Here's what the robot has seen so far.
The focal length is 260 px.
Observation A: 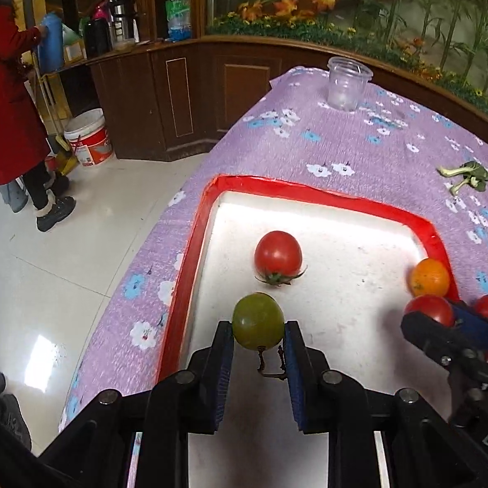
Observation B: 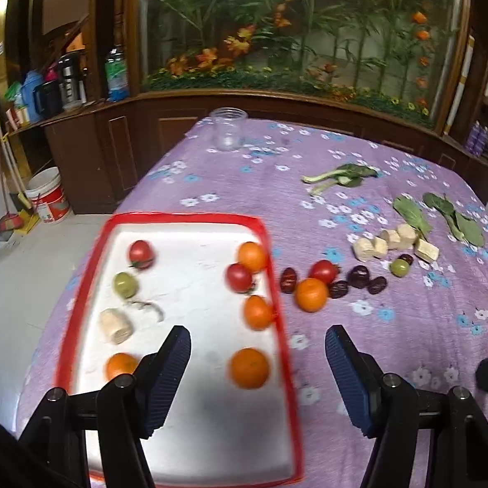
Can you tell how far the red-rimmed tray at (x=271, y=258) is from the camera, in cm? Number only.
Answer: 28.4
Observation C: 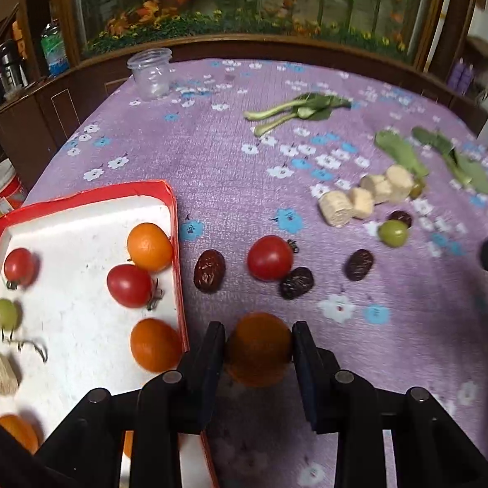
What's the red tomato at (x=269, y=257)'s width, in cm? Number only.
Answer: 3.2
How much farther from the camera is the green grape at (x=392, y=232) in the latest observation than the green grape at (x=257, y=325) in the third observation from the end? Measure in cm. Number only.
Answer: 8.9
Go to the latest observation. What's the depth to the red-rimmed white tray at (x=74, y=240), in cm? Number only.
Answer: 18.6
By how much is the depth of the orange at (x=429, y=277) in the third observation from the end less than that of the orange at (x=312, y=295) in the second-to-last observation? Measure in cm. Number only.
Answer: 9.5
